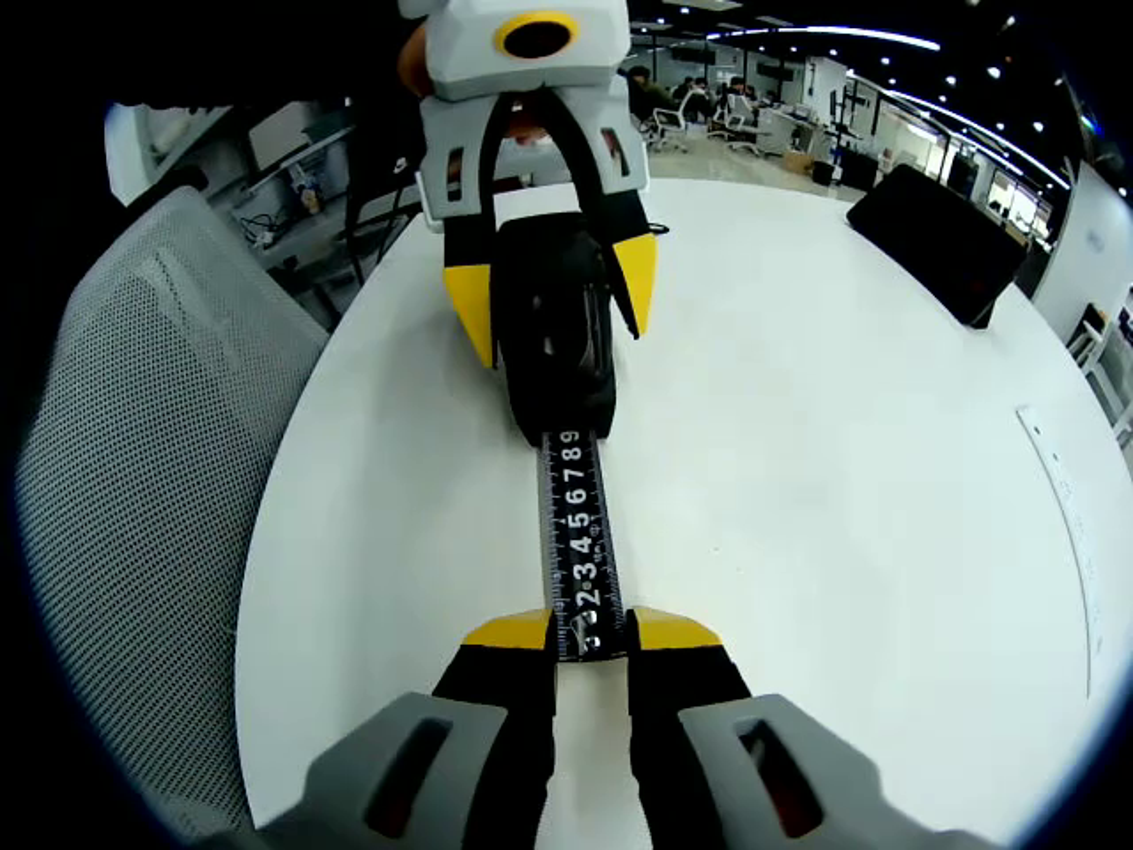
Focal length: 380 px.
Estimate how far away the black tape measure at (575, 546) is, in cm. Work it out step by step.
Actual size ≈ 2.3 cm
Endpoints: (548, 550), (611, 541)
Size in the image = √((611 − 548)² + (550 − 541)²) = 64 px
Distance from the camera = focal length × actual size ÷ size in the image = 380 × 2.3 ÷ 64 = 13.7 cm
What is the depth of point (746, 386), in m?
0.184
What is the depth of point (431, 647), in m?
0.120
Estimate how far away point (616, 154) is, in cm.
13.5
